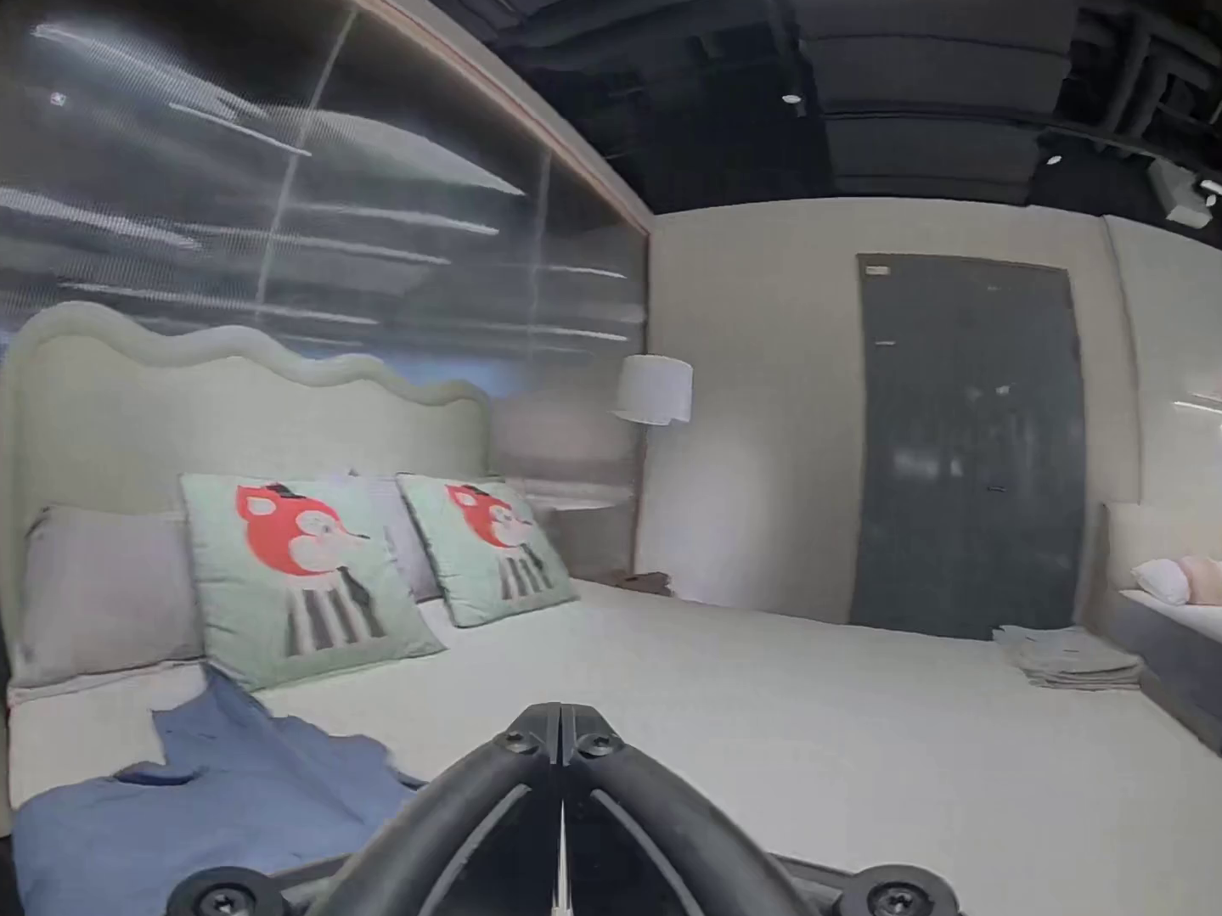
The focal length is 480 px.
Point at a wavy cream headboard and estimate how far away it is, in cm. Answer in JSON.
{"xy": [225, 401], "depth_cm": 93.0}
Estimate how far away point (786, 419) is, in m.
2.621
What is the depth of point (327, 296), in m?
1.184
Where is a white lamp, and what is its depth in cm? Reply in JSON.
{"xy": [655, 388], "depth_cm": 221.7}
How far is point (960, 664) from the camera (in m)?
0.772
